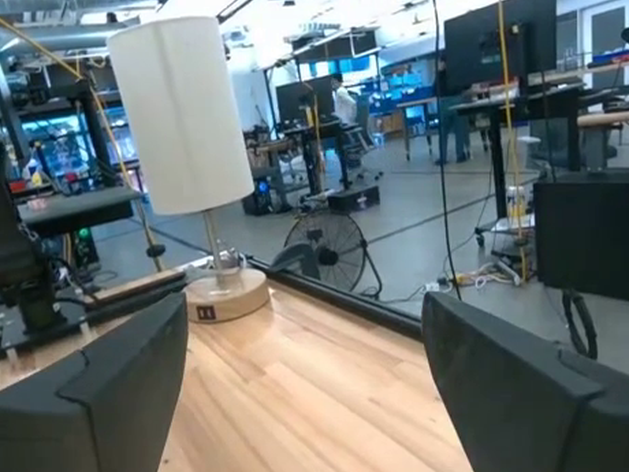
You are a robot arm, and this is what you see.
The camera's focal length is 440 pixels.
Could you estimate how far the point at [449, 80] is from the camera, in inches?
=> Around 116.9 inches.
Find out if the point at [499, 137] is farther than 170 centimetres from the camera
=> Yes.
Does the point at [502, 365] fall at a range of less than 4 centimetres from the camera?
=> No.
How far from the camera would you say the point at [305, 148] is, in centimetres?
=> Around 474.4 centimetres.
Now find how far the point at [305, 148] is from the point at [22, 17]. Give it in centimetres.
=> Around 351.9 centimetres.
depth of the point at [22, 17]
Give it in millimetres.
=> Around 4622 millimetres.
